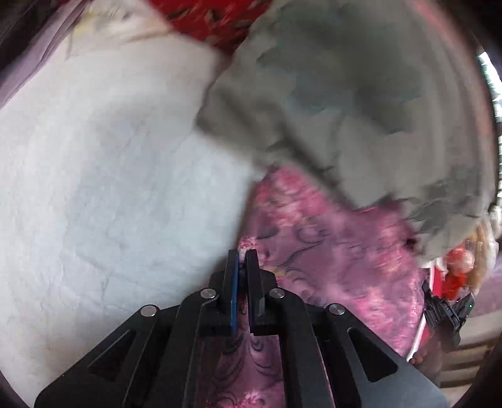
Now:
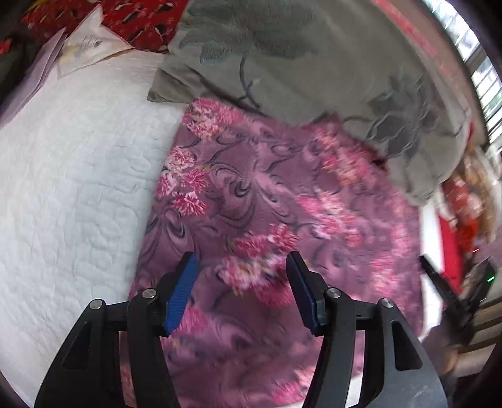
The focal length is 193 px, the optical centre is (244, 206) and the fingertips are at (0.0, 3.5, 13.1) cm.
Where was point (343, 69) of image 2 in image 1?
[424, 154]
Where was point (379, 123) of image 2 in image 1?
[426, 205]
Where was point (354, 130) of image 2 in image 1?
[405, 210]
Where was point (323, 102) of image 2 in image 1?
[395, 182]
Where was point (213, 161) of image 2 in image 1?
[290, 265]
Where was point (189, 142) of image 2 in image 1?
[263, 232]
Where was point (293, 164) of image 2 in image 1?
[361, 265]
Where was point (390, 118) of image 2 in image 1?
[435, 202]
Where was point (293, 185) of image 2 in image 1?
[356, 289]
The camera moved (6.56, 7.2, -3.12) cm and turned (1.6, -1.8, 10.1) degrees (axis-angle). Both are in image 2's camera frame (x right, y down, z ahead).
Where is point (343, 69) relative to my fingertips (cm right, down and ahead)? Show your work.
Same point in image 1: (424, 154)
Lens distortion: too large to triangulate
Depth by eye ~ 15.6 cm
Right of the camera ~ 11.3 cm
Down from the camera ~ -15.6 cm
From the fingertips = (right, down, depth) - fingertips = (11.3, -15.6, 15.6) - (0.0, 3.5, 13.1) = (11.3, -19.1, 2.5) cm
If I closed now, would that point be between the fingertips? no
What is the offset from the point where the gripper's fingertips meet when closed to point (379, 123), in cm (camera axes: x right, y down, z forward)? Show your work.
Same point in image 1: (426, 205)
Lens distortion: too large to triangulate
Depth by eye ~ 19.8 cm
Right of the camera ~ 18.5 cm
Down from the camera ~ -11.3 cm
From the fingertips = (right, down, depth) - fingertips = (18.5, -11.3, 19.8) - (0.0, 3.5, 13.1) = (18.5, -14.8, 6.7) cm
If I closed now, would that point be between the fingertips? no
